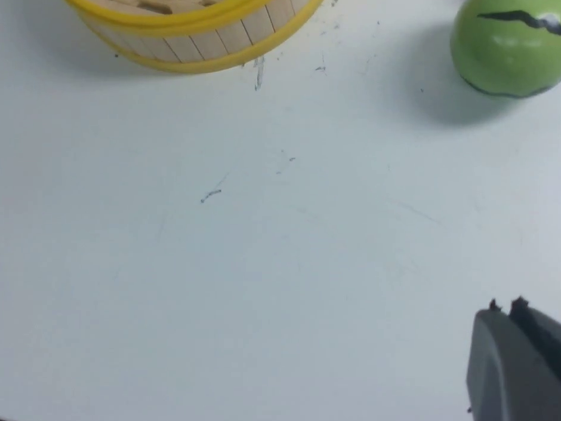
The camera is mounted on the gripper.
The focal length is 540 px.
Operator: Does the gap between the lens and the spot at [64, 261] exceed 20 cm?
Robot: yes
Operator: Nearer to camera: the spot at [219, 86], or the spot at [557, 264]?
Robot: It's the spot at [557, 264].
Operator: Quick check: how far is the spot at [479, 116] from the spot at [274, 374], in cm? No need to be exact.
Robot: I get 22 cm.
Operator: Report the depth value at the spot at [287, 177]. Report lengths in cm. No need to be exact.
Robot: Close to 38 cm.
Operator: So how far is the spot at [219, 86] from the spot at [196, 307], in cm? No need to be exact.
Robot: My estimate is 16 cm.
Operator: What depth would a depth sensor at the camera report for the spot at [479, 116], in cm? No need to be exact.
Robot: Maybe 36 cm.
